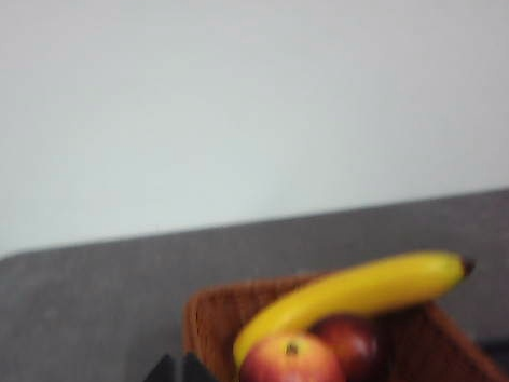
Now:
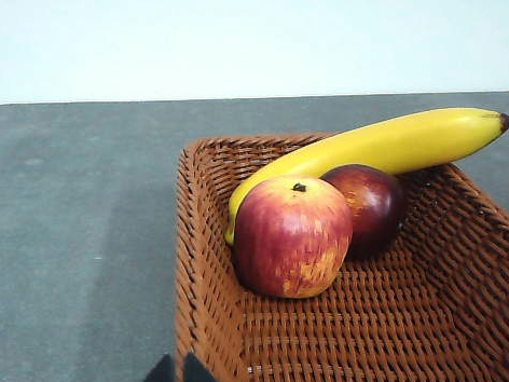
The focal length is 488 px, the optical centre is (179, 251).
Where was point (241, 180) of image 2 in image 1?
[241, 326]
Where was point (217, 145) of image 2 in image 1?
[216, 296]
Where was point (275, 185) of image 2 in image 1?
[270, 347]
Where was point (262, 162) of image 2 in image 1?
[259, 307]
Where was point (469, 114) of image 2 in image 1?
[435, 261]
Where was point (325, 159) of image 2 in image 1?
[313, 305]
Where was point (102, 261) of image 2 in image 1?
out of view
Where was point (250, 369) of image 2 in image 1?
out of view
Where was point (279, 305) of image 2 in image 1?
out of view
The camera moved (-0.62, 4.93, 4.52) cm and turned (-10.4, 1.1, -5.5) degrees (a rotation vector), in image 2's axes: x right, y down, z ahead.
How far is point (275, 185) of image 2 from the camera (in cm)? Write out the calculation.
In image 1: (270, 347)
Lens distortion: small
With the camera's turn undone = (270, 347) rotated by (10.4, -1.1, 5.5) degrees = (253, 265)
Disparity in y = 265 - 185 = 80 px
Pixels from centre = 265 - 251 = 14 px
Depth = (focal length * move down - pixels from centre * move ahead) / disparity = (488 * 4.93 - 14 * 4.52) / 80 = (2405.84 - 63.28) / 80 = 2342.56 / 80 = 29.3 cm
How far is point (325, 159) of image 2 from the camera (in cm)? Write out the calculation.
In image 1: (313, 305)
Lens distortion: small
With the camera's turn undone = (313, 305) rotated by (10.4, -1.1, 5.5) degrees = (301, 228)
Disparity in y = 228 - 159 = 69 px
Pixels from centre = 228 - 251 = -23 px
Depth = (focal length * move down - pixels from centre * move ahead) / disparity = (488 * 4.93 - (-23) * 4.52) / 69 = (2405.84 - (-103.96)) / 69 = 2509.8 / 69 = 36.4 cm
